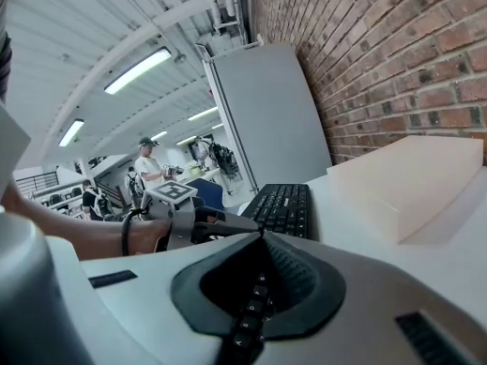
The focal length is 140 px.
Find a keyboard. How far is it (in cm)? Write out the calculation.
Position in the image: (281, 205)
Endpoints: (246, 208), (310, 211)
Span in pixels = √((310 − 246)² + (211 − 208)²) = 64 px
Actual span ≈ 14.9 cm
Distance from the camera = focal length × actual span / span in pixels = 140 × 14.9 / 64 = 32.6 cm
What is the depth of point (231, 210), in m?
1.30
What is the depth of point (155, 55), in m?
1.35
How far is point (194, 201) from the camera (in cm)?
21.1
